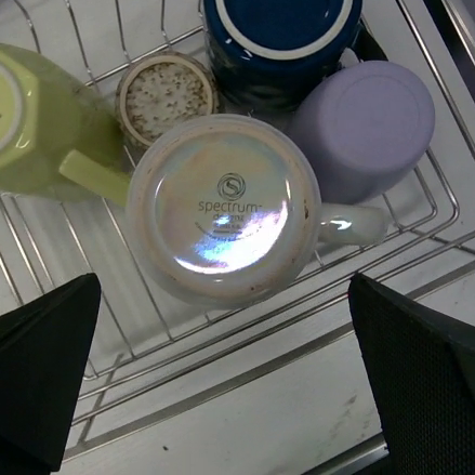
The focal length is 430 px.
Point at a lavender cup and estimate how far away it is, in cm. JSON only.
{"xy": [364, 128], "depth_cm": 19.0}
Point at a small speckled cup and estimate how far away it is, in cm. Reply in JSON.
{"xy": [167, 90], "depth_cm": 26.3}
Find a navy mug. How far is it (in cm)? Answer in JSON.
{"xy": [282, 14], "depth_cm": 21.3}
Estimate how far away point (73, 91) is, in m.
0.22
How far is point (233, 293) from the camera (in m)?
0.18
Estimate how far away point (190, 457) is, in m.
0.33
